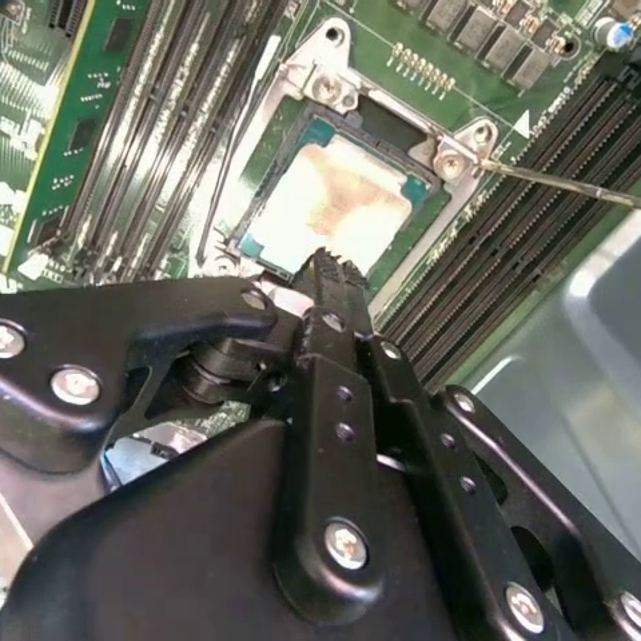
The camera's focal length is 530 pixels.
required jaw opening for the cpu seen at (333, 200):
4.4 cm
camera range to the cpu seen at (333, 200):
17.3 cm
